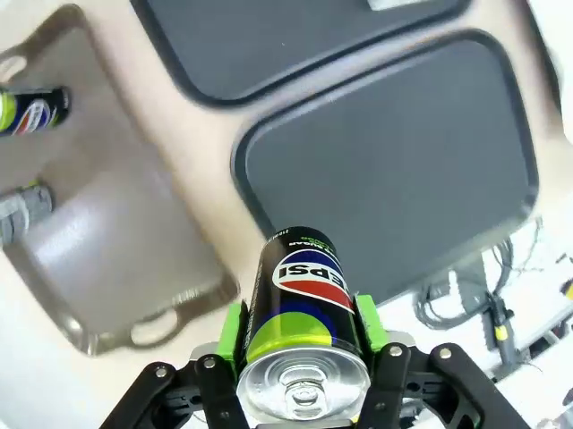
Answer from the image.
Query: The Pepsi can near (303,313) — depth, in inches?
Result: 4.3 in
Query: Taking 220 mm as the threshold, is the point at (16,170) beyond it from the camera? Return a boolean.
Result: true
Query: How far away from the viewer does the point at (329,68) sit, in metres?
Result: 0.289 m
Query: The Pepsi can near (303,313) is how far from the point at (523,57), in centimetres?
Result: 40.1 cm
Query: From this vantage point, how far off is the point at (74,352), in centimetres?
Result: 41.1 cm
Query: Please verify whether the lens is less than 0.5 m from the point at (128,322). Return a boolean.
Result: true
